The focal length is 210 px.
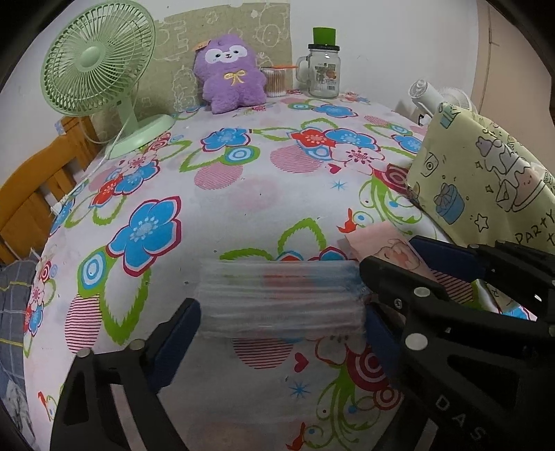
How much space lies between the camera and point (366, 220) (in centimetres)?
16.1

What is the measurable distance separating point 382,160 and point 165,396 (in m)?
0.297

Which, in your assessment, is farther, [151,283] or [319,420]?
[151,283]

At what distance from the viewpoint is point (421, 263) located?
114 millimetres

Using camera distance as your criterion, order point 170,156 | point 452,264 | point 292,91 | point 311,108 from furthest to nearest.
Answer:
point 292,91, point 311,108, point 170,156, point 452,264

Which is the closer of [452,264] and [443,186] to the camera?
[452,264]

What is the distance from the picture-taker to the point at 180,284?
0.132 m

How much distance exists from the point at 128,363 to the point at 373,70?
2.738ft

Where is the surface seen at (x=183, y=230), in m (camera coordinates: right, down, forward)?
(-0.079, -0.010, 0.163)

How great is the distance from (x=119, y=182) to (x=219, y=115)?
22.9cm

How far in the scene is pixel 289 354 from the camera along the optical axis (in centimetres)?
10.4

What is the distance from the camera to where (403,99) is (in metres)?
0.592

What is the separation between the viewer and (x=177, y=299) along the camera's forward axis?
126 mm

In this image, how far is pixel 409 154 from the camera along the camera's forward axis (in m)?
0.235

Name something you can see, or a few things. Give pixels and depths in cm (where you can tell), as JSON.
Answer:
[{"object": "green fan", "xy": [97, 69]}, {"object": "cotton-swab tub", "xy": [276, 82], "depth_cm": 39.6}, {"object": "wooden chair", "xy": [38, 180]}, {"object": "glass mug jar", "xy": [323, 69]}, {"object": "purple plush toy", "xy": [231, 80], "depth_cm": 32.2}, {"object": "wipes pack", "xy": [378, 243], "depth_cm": 12.6}]

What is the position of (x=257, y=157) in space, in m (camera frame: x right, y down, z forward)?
(-0.025, -0.096, 0.227)

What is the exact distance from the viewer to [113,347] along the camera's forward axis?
10.1 centimetres

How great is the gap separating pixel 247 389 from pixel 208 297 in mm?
60
